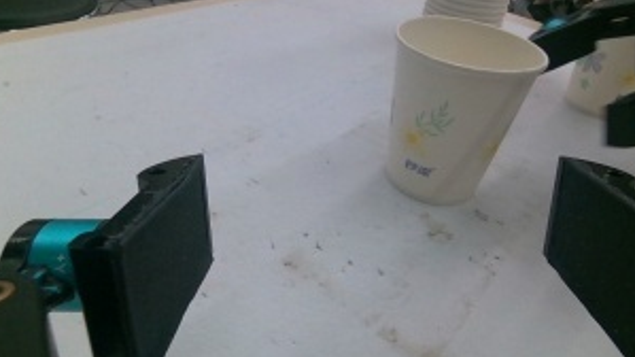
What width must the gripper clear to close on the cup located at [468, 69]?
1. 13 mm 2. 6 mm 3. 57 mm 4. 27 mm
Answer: 3
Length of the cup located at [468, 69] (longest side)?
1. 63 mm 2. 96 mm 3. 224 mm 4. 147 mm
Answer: 2
